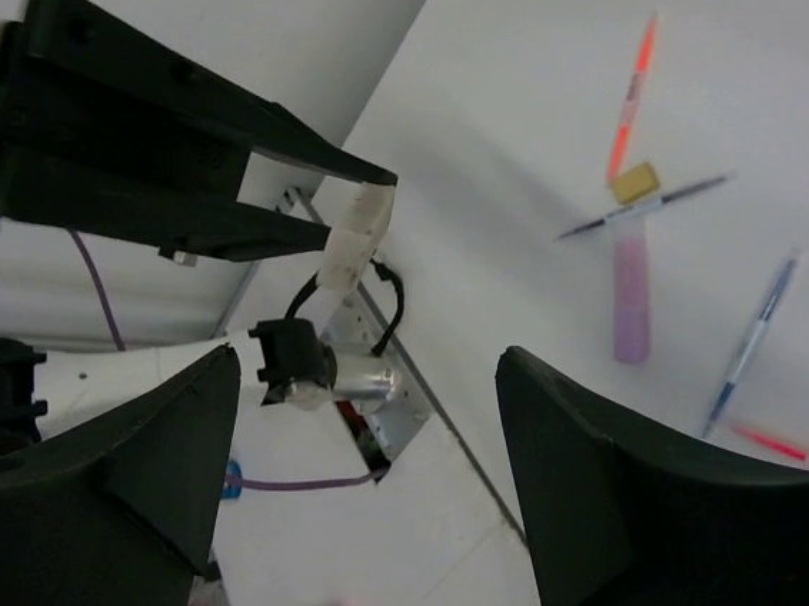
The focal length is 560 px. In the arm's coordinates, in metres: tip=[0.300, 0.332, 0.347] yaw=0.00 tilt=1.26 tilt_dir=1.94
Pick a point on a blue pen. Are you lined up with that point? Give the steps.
Blue pen: pixel (748, 346)
Where the gripper would land if lowered straight down: (761, 386)
Error right in the image ≈ -0.004 m
Error up in the image ≈ 0.028 m
Image right, in the arm's axes = (cos(yaw), sin(yaw)) = (cos(0.00), sin(0.00)) = (1.000, 0.000)
Image up, in the arm's axes = (-sin(yaw), cos(yaw)) = (0.000, 1.000)
Move = error right × image right + error up × image up = -0.004 × (1.000, 0.000) + 0.028 × (0.000, 1.000) = (-0.004, 0.028) m
Target = tip + move = (0.300, 0.332) + (-0.004, 0.028) = (0.296, 0.360) m
Distance to move = √((-0.004)² + 0.028²) = 0.028 m
Lined up (within 0.02 m)? 0.028 ≥ 0.02, so no
